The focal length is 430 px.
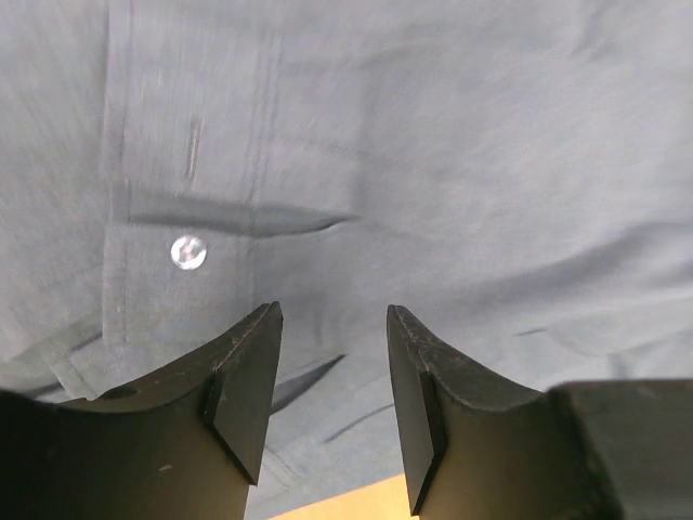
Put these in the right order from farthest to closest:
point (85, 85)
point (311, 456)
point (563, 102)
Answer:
point (311, 456) → point (563, 102) → point (85, 85)

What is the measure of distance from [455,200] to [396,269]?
3.7 cm

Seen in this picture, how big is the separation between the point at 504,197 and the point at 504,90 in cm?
4.1

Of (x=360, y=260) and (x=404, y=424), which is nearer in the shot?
(x=404, y=424)

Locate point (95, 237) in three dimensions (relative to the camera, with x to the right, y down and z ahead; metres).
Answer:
(-0.096, -0.011, 0.158)

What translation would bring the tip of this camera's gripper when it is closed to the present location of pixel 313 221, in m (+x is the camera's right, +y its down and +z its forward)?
(-0.008, -0.034, 0.018)

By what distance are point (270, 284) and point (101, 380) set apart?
0.079m

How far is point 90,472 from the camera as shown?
0.047m

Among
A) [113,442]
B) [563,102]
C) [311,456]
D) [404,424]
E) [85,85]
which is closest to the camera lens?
[113,442]

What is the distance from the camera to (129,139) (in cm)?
14.9

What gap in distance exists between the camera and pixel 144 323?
16.8 cm

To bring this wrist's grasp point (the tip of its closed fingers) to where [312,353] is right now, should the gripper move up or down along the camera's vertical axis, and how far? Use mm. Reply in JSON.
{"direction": "down", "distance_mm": 23}

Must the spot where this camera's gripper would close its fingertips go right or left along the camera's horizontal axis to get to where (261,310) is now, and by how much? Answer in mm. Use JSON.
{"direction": "left", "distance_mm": 22}

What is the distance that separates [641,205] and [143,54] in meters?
0.207

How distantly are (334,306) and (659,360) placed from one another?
7.40 inches

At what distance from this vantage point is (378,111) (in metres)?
0.160

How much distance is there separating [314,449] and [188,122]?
0.156m

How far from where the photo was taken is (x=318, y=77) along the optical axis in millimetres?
155

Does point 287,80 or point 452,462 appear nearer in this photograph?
point 452,462

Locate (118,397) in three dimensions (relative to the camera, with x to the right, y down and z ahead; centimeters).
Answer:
(-3.9, 2.2, 7.0)

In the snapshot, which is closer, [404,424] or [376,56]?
[404,424]

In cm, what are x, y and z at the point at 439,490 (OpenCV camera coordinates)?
(1.5, 3.8, 7.1)

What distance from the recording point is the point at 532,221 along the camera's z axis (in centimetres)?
17.8

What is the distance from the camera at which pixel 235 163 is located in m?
0.158

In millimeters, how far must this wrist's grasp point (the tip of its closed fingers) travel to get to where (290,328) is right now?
38

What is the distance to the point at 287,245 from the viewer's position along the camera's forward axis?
168mm

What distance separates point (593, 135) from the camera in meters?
0.172
